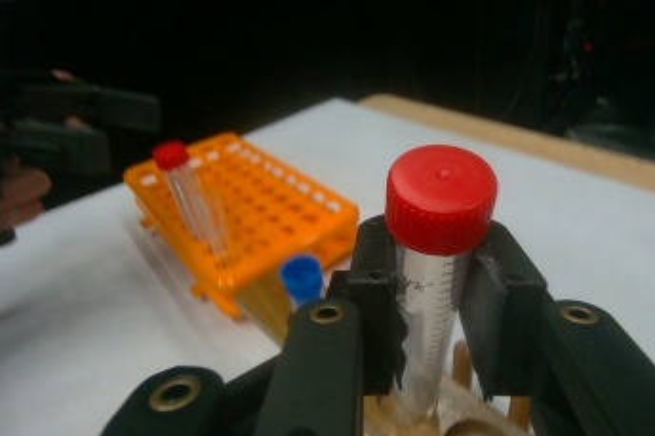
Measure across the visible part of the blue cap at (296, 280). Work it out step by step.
Real size ≈ 1.5 cm
Edges: (283, 285), (321, 273)
Size in the image = sqrt((321 - 283)^2 + (285 - 273)^2) = 40 px
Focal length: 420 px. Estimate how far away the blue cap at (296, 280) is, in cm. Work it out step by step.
Depth = focal length * real size / size in the image = 420 * 1.5 / 40 = 15.8 cm
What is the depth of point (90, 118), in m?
0.28
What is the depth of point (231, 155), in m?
0.44
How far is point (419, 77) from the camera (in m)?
1.67
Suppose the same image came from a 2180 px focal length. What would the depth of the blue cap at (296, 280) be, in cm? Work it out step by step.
Depth = focal length * real size / size in the image = 2180 * 1.5 / 40 = 81.8 cm
